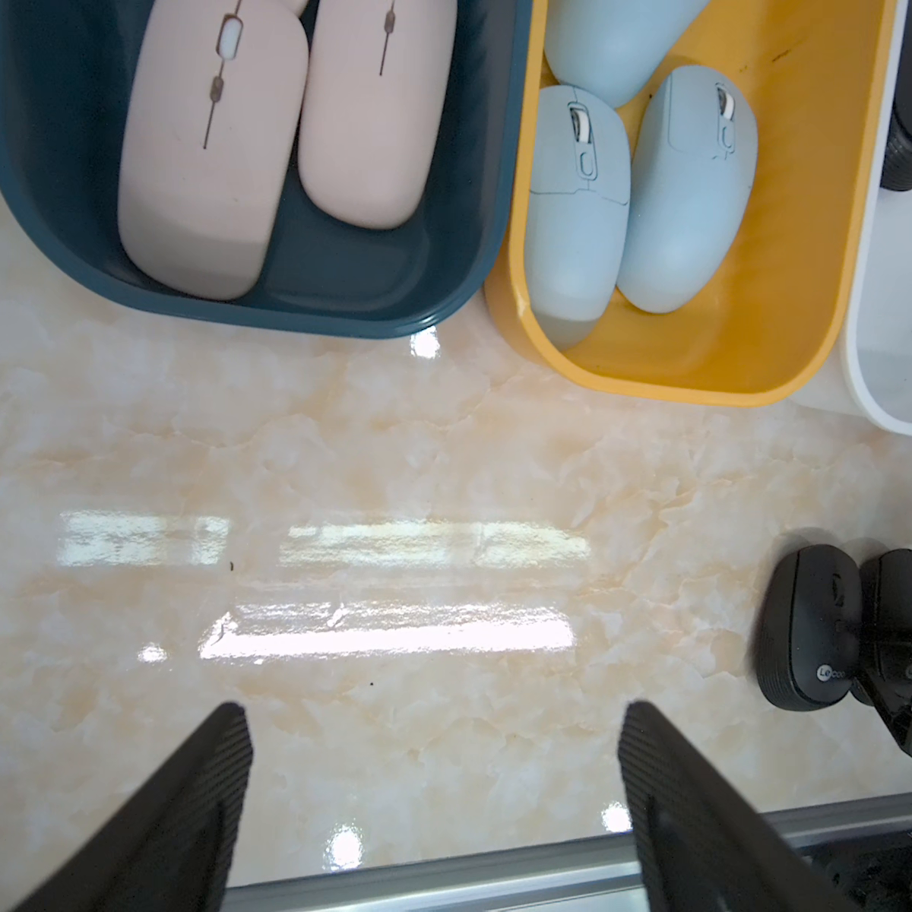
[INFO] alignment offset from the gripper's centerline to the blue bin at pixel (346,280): left: 0.043 meters and up: 0.045 meters
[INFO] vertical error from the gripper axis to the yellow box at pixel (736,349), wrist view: up: 0.009 meters
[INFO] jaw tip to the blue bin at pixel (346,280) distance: 0.192 meters
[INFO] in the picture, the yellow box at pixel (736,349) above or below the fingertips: above
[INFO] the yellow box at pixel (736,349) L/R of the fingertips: right
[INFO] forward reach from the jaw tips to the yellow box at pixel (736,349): 0.200 meters
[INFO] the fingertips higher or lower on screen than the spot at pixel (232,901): higher
